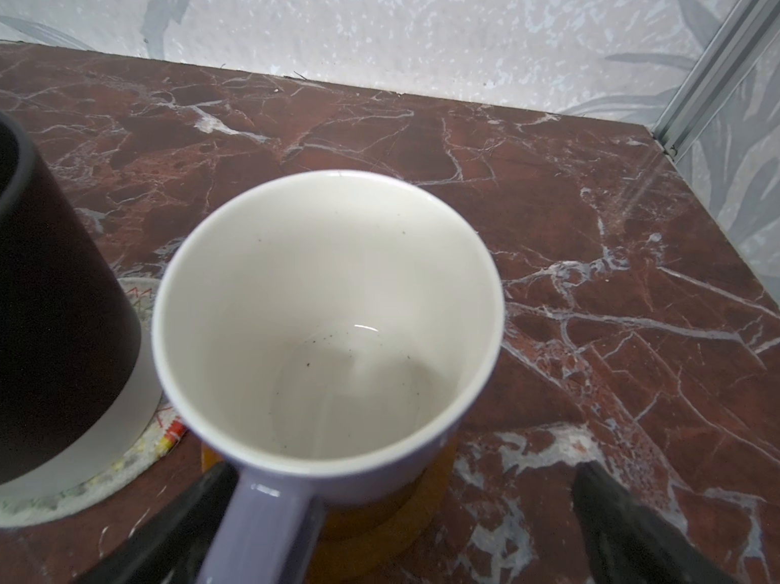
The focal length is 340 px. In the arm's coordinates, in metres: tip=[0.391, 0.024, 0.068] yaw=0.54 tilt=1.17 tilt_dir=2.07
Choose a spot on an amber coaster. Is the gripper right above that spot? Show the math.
Amber coaster: pixel (390, 514)
Where the gripper would land: (395, 478)
Offset right in the image ≈ 0.003 m
Offset up in the image ≈ -0.002 m
Image right, in the arm's axes = (cos(yaw), sin(yaw)) = (cos(0.54), sin(0.54)) = (0.858, 0.514)
Image up, in the arm's axes = (-sin(yaw), cos(yaw)) = (-0.514, 0.858)
Move = offset right × image right + offset up × image up = 0.003 × (0.858, 0.514) + (-0.002) × (-0.514, 0.858) = (0.004, 0.000) m
Goal = tip + move = (0.391, 0.024) + (0.004, 0.000) = (0.395, 0.024) m
Length of the move = √(0.004² + 0.000²) = 0.004 m
Lined up (within 0.02 m)? 0.004 < 0.02, so yes
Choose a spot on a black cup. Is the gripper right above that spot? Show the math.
Black cup: pixel (6, 293)
Where the gripper would land: (395, 478)
Offset right in the image ≈ -0.091 m
Offset up in the image ≈ 0.027 m
Image right, in the arm's axes = (cos(yaw), sin(yaw)) = (cos(0.54), sin(0.54)) = (0.858, 0.514)
Image up, in the arm's axes = (-sin(yaw), cos(yaw)) = (-0.514, 0.858)
Move = offset right × image right + offset up × image up = -0.091 × (0.858, 0.514) + 0.027 × (-0.514, 0.858) = (-0.092, -0.024) m
Goal = tip + move = (0.391, 0.024) + (-0.092, -0.024) = (0.299, 0.000) m
Length of the move = √((-0.092)² + (-0.024)²) = 0.095 m
Lined up (within 0.02 m)? 0.095 ≥ 0.02, so no
